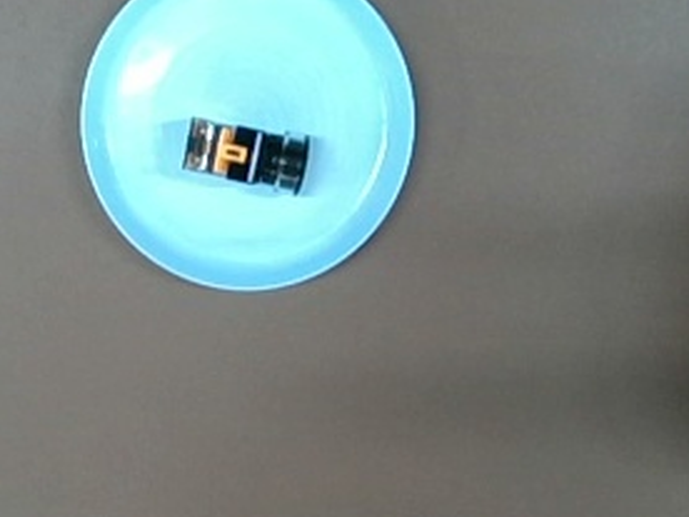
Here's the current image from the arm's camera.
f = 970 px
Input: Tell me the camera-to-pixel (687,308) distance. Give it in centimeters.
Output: 59.8
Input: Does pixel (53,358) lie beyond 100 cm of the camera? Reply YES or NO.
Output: NO
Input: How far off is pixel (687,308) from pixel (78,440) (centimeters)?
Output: 37.6
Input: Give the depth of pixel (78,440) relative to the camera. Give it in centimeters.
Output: 57.7
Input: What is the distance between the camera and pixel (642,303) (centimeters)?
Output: 59.5
